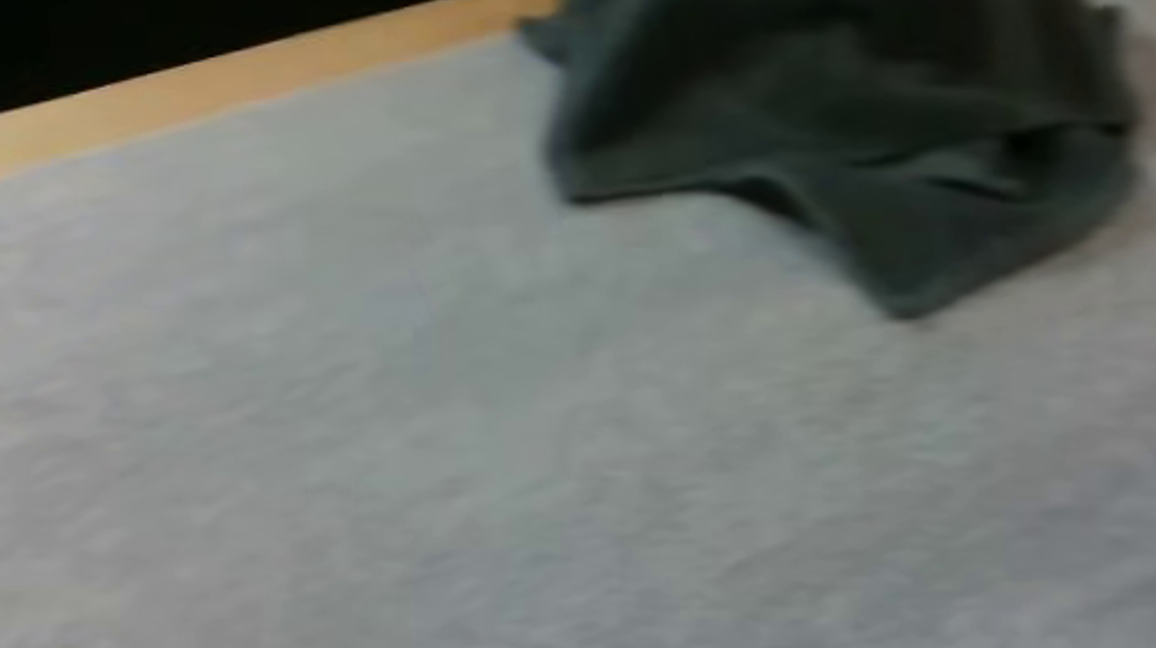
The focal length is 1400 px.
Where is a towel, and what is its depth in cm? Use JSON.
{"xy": [851, 95], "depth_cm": 60.5}
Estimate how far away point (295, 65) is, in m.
0.689
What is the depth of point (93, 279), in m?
0.565
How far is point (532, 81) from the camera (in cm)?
67.9
